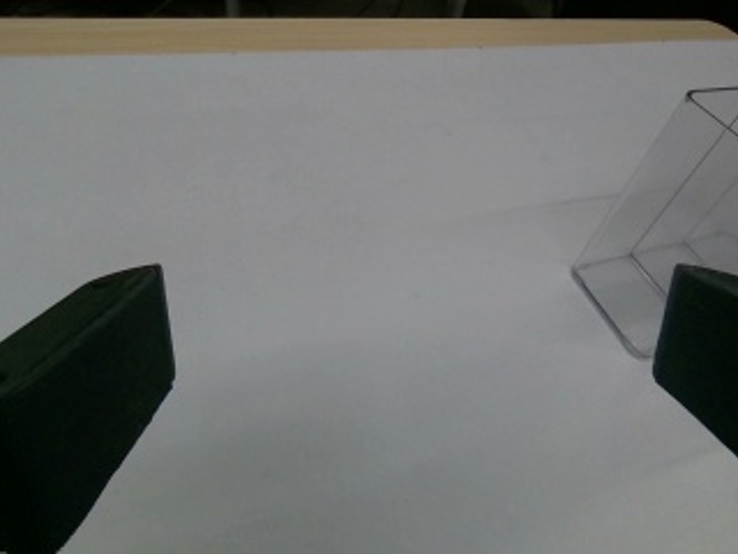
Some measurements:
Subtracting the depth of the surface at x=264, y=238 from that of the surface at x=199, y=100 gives 6.3 centimeters.
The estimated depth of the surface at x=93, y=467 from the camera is 6.9 centimeters.
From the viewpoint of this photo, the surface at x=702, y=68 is 45.9 centimeters away.
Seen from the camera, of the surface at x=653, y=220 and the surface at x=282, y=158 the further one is the surface at x=282, y=158.
